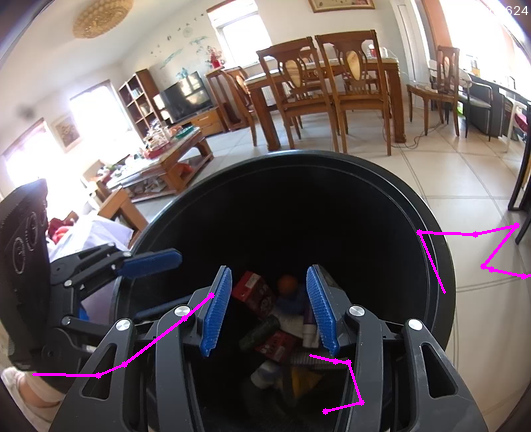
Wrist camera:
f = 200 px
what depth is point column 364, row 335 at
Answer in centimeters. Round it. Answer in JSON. {"value_cm": 6}
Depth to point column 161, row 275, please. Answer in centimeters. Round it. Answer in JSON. {"value_cm": 22}
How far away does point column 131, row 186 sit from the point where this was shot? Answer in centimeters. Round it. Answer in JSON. {"value_cm": 222}
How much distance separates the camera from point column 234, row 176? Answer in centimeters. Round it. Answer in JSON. {"value_cm": 24}
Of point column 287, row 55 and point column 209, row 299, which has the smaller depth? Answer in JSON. {"value": "point column 209, row 299"}
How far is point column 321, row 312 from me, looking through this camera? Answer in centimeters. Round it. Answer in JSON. {"value_cm": 9}
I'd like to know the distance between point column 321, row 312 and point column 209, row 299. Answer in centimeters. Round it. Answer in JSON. {"value_cm": 5}
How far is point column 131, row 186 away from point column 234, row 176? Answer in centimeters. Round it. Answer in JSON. {"value_cm": 264}
